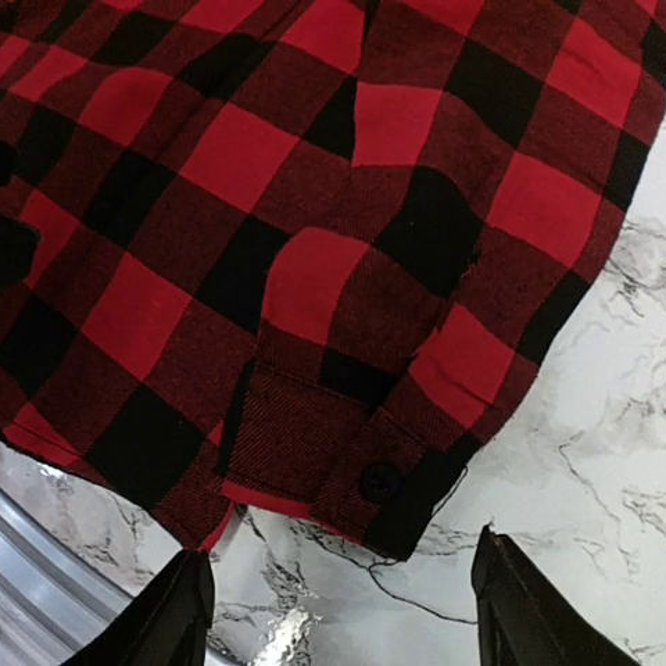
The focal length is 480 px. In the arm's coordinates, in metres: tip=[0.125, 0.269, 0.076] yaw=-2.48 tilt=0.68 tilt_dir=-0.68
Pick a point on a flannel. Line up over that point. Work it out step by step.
Flannel: pixel (328, 221)
Where the gripper would land: (358, 529)
Offset right in the image: about -0.008 m
Offset up in the image: about 0.102 m
Image right, in the arm's axes = (cos(yaw), sin(yaw)) = (cos(-2.48), sin(-2.48)) = (-0.789, -0.614)
Image up, in the arm's axes = (-sin(yaw), cos(yaw)) = (0.614, -0.789)
Move = offset right * image right + offset up * image up = -0.008 * (-0.789, -0.614) + 0.102 * (0.614, -0.789) = (0.069, -0.076) m
New position = tip + move = (0.125, 0.269) + (0.069, -0.076) = (0.194, 0.193) m
Length of the move = sqrt(0.069^2 + (-0.076)^2) = 0.103 m
Lined up already (within 0.02 m)? 0.103 >= 0.02, so no
